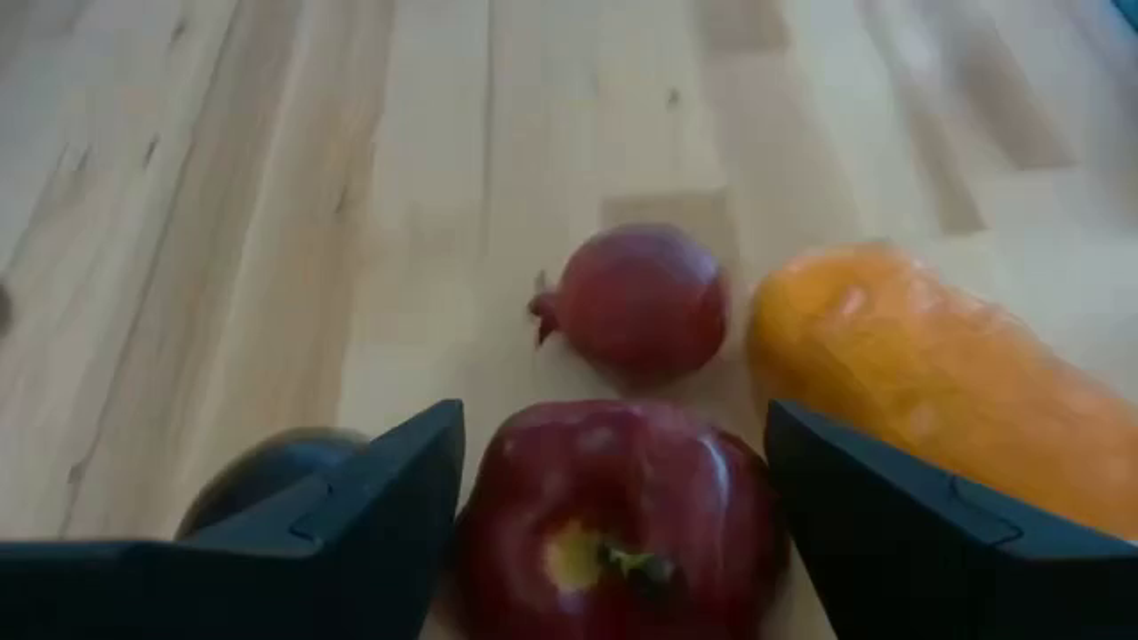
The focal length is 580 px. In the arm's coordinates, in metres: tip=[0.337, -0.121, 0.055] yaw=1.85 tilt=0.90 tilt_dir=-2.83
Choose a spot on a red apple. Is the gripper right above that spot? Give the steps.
Red apple: at (612, 516)
Going straight down, the gripper lands at: (626, 425)
Error right in the picture ≈ -0.003 m
Error up in the picture ≈ -0.019 m
Picture right, in the arm's axes = (cos(yaw), sin(yaw)) = (cos(1.85), sin(1.85)) = (-0.276, 0.961)
Picture up, in the arm's axes = (-sin(yaw), cos(yaw)) = (-0.961, -0.276)
Move = error right * picture right + error up * picture up = -0.003 * (-0.276, 0.961) + (-0.019) * (-0.961, -0.276) = (0.019, 0.002) m
New position = tip + move = (0.337, -0.121) + (0.019, 0.002) = (0.356, -0.119) m
Distance to move = sqrt(0.019^2 + 0.002^2) = 0.019 m
Lined up (within 0.02 m)? 0.019 < 0.02, so yes
